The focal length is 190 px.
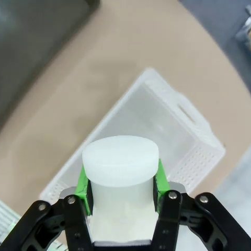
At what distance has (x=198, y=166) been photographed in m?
0.351

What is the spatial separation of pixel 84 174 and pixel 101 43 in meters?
0.270

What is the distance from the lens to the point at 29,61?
30.8 centimetres

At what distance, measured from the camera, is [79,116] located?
0.347m

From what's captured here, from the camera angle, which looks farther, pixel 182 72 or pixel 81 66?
pixel 182 72

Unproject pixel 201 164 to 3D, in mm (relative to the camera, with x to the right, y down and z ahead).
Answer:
(150, 75, 346)

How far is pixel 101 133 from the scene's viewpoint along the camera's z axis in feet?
1.178

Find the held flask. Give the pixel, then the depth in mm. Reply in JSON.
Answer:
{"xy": [119, 154], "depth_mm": 114}

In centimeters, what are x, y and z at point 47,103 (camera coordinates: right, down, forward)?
(-14.6, -4.2, 33.3)

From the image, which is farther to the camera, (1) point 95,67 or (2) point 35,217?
(1) point 95,67

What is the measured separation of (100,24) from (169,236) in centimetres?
34.6

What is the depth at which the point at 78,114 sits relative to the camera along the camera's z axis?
346 mm

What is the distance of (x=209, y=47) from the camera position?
35.3 cm

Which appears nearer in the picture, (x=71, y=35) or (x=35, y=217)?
(x=35, y=217)

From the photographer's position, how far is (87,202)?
0.107m

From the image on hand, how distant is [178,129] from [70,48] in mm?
263

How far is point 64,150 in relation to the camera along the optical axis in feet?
1.168

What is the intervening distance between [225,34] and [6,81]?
5.105 ft
